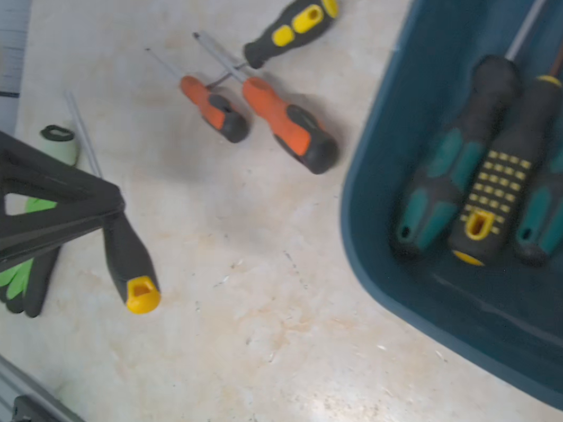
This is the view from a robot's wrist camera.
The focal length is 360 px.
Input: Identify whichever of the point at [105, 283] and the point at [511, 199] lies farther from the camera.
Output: point at [105, 283]
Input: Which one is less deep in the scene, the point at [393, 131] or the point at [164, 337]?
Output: point at [393, 131]
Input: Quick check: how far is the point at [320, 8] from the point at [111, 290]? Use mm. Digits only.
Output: 335
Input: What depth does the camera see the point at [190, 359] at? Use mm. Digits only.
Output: 328
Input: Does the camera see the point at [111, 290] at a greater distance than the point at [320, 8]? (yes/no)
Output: yes
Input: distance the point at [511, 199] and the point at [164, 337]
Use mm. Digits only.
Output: 318
